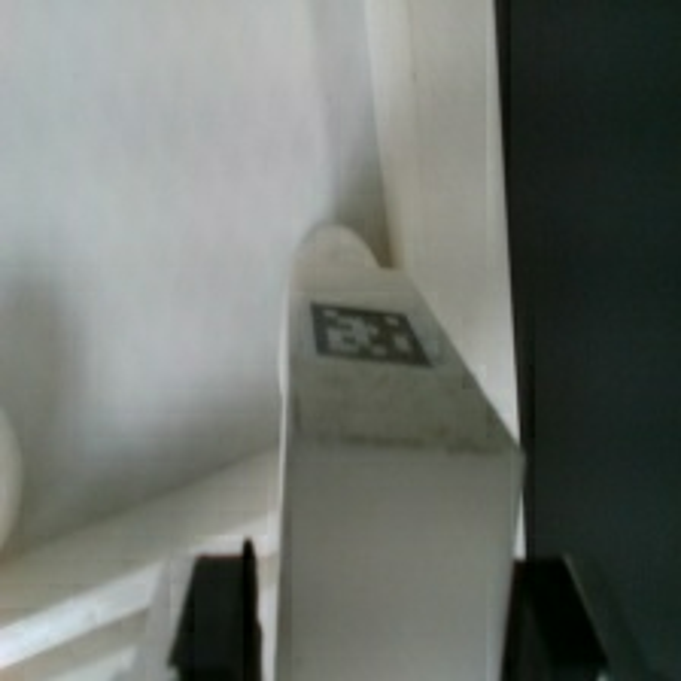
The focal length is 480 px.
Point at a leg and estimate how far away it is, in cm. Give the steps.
Position in the image: (390, 457)
Edges: (287, 453), (521, 461)
Apparent size = sqrt((521 - 287)**2 + (461 - 453)**2) = 234 px
Physical size ~ 3.1 cm
Depth = focal length * physical size / apparent size = 480 * 3.1 / 234 = 6.4 cm
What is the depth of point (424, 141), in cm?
11.8
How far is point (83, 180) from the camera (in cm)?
13.6
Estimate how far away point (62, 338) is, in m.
0.14
